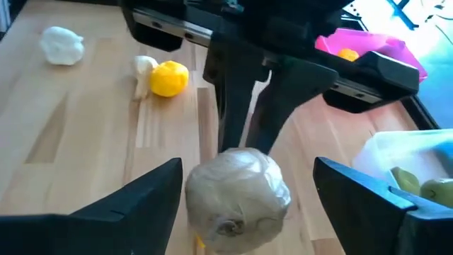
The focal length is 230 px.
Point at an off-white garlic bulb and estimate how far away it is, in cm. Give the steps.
Position in the image: (238, 197)
Edges: (191, 224), (282, 178)
Size in pixels = sqrt((282 - 191)^2 + (224 - 178)^2) = 102 px
Actual size ≈ 4.1 cm
Depth = focal length * actual size / size in pixels = 230 * 4.1 / 102 = 9.2 cm
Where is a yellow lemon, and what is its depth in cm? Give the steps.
Position in the image: (168, 77)
Edges: (149, 78), (187, 78)
Size in pixels = 187 - 149 = 38 px
Actual size ≈ 5.6 cm
Depth = focal length * actual size / size in pixels = 230 * 5.6 / 38 = 33.9 cm
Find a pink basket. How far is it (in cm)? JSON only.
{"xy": [364, 42], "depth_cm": 47.2}
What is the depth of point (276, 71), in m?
0.14
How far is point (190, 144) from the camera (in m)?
0.33
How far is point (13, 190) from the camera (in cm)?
25.9
